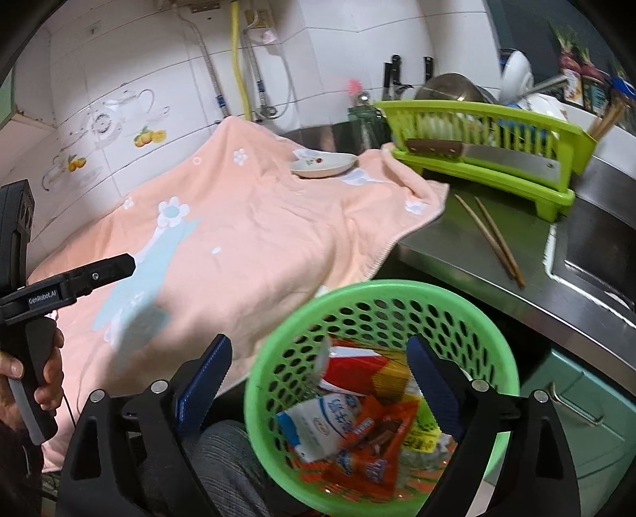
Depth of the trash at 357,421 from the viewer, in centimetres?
21.8 cm.

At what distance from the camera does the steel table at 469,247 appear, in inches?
10.8 in.

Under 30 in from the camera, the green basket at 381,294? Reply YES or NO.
YES.

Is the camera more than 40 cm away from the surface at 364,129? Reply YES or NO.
YES.

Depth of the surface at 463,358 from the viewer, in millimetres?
254 mm.

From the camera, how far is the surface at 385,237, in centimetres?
32.2 cm.

